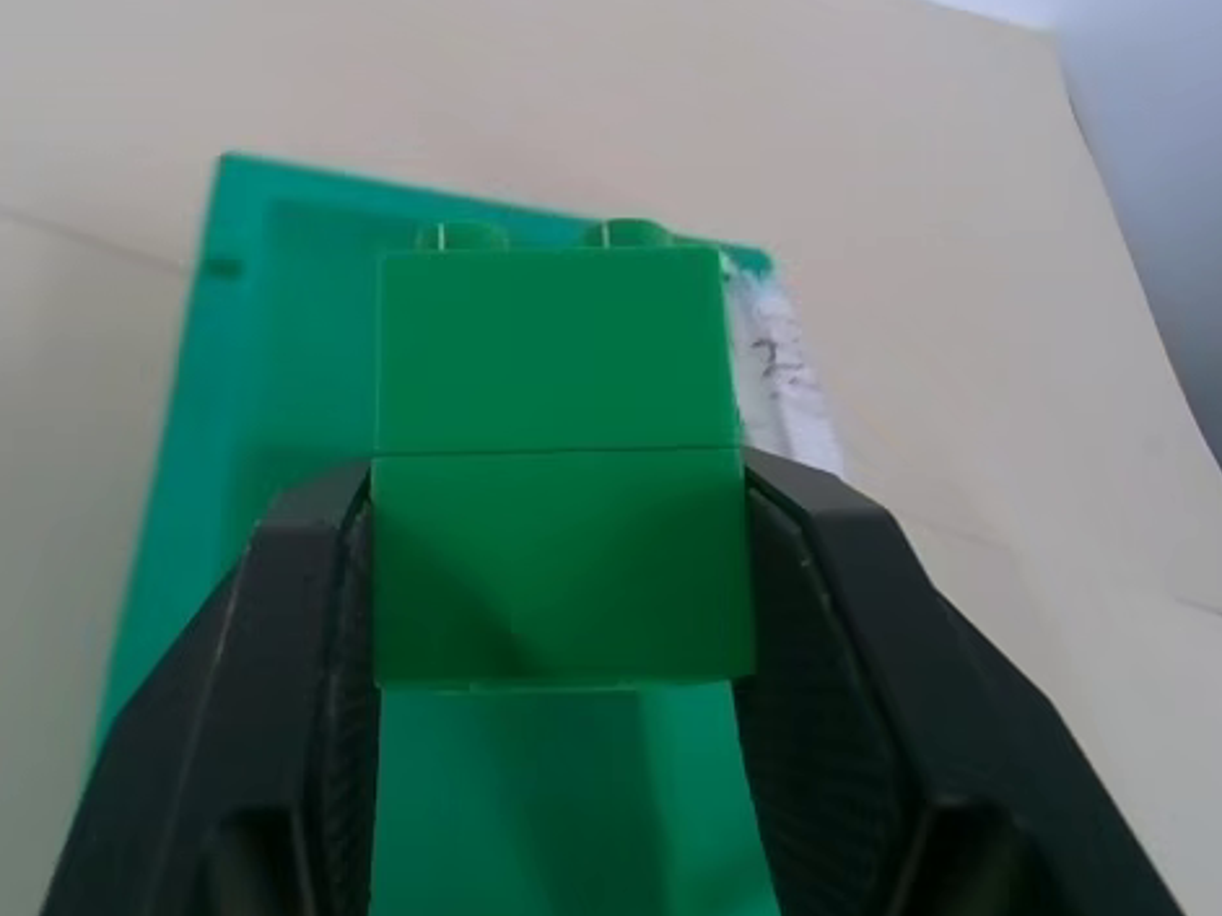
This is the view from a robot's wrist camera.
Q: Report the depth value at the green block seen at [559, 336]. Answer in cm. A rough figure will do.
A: Estimated at 9 centimetres.
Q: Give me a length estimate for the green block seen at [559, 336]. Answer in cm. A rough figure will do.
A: close to 3 centimetres
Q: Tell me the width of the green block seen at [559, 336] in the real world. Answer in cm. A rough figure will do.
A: Approximately 2 centimetres.
